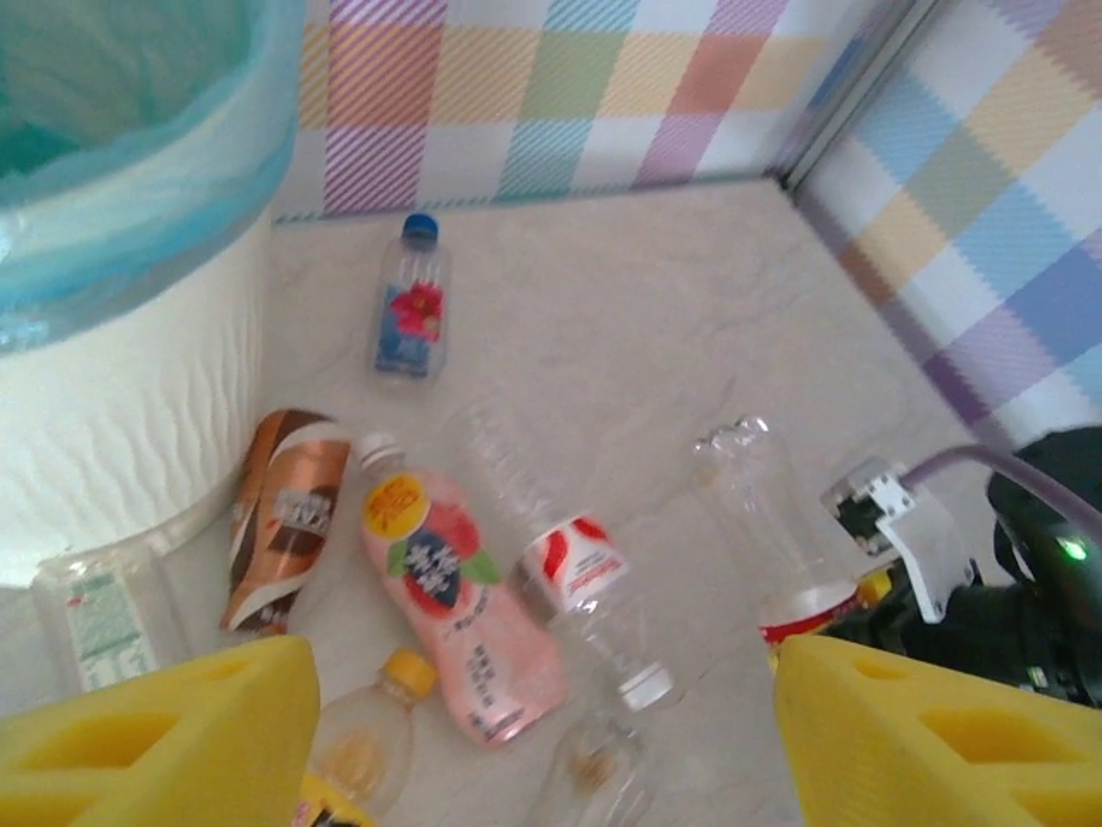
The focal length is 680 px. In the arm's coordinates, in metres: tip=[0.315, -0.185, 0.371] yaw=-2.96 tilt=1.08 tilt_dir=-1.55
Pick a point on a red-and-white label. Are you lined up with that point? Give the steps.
Red-and-white label: at (577, 571)
Where the gripper would land if lowered straight down: (361, 826)
Error right in the picture ≈ 0.109 m
Error up in the picture ≈ 0.135 m
Picture right, in the arm's axes = (cos(yaw), sin(yaw)) = (cos(-2.96), sin(-2.96)) = (-0.984, -0.181)
Picture up, in the arm's axes = (-sin(yaw), cos(yaw)) = (0.181, -0.984)
Move = error right * picture right + error up * picture up = 0.109 * (-0.984, -0.181) + 0.135 * (0.181, -0.984) = (-0.083, -0.153) m
New position = tip + move = (0.315, -0.185) + (-0.083, -0.153) = (0.232, -0.338) m
Length of the move = sqrt((-0.083)^2 + (-0.153)^2) = 0.174 m
Lined up (within 0.02 m)? 0.174 >= 0.02, so no
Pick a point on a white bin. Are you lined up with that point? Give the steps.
White bin: at (121, 345)
Where the gripper would land if lowered straight down: (361, 826)
Error right in the picture ≈ -0.115 m
Error up in the picture ≈ 0.128 m
Picture right, in the arm's axes = (cos(yaw), sin(yaw)) = (cos(-2.96), sin(-2.96)) = (-0.984, -0.181)
Picture up, in the arm's axes = (-sin(yaw), cos(yaw)) = (0.181, -0.984)
Move = error right * picture right + error up * picture up = -0.115 * (-0.984, -0.181) + 0.128 * (0.181, -0.984) = (0.136, -0.105) m
New position = tip + move = (0.315, -0.185) + (0.136, -0.105) = (0.451, -0.290) m
Length of the move = sqrt(0.136^2 + (-0.105)^2) = 0.172 m
Lined up (within 0.02 m)? 0.172 >= 0.02, so no
